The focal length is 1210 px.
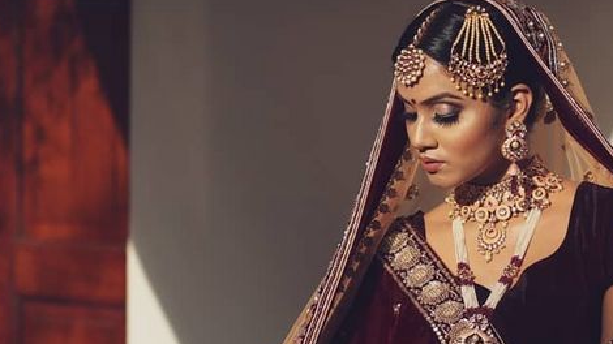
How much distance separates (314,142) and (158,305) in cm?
72

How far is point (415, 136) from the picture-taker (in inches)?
84.0

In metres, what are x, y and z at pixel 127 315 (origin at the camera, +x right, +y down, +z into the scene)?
(-0.57, 0.46, 3.83)

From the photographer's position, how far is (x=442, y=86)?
2.10m

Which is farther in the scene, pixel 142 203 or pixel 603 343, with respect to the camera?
pixel 142 203

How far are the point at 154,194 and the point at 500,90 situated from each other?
1.85 metres

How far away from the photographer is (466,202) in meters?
2.22

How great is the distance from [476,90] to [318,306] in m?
0.51

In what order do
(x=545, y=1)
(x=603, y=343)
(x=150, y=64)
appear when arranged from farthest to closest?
(x=150, y=64) > (x=545, y=1) > (x=603, y=343)

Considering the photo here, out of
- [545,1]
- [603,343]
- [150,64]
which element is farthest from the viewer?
[150,64]

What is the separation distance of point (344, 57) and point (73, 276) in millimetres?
1250

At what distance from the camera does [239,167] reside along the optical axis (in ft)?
12.0

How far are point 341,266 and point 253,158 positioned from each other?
1.43m

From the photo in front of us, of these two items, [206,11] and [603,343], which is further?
[206,11]

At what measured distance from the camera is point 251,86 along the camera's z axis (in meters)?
3.64

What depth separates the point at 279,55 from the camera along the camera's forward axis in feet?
11.8

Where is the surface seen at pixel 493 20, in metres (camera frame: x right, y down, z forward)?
(0.33, -0.27, 2.12)

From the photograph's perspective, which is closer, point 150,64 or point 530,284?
point 530,284

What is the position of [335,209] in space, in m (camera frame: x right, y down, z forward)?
(0.09, 0.11, 3.56)

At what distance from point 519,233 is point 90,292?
2200 mm

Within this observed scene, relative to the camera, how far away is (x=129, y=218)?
3.84 metres

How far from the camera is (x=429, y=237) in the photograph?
2.26 meters

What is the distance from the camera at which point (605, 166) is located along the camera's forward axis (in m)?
2.11
